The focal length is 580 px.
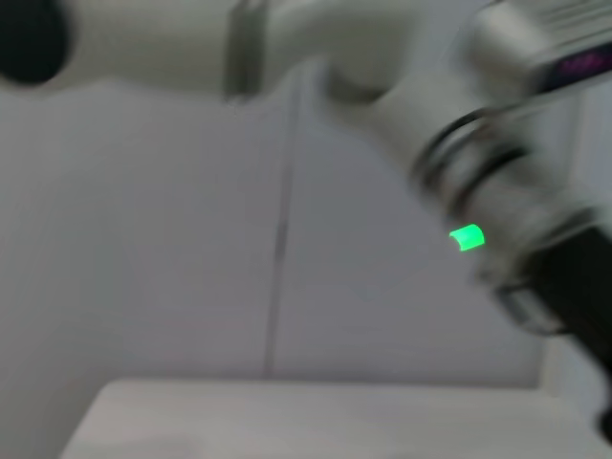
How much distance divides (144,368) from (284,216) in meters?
0.26

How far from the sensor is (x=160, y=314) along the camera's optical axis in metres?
0.74

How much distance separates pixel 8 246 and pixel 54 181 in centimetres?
10.0

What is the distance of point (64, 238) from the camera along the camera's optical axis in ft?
2.37

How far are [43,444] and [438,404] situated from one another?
506 millimetres

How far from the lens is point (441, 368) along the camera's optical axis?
2.414ft

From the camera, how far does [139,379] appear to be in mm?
712

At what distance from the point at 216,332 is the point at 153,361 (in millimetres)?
86

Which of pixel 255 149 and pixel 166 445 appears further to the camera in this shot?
pixel 255 149

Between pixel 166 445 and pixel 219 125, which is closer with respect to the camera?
pixel 166 445

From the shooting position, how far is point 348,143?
2.339 ft

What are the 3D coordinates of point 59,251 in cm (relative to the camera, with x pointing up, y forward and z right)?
(-2.4, 72.3, -31.3)

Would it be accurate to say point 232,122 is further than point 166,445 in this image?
Yes

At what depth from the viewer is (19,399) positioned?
29.32 inches

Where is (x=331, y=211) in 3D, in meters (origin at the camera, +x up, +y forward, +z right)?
(0.025, 0.721, 0.024)

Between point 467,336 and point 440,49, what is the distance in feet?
1.16

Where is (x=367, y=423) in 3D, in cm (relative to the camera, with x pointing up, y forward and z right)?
(-21.1, 64.2, 6.1)

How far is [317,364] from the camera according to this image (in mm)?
745

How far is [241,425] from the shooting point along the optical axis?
2.032ft

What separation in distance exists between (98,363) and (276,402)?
0.24 metres

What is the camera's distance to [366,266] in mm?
729
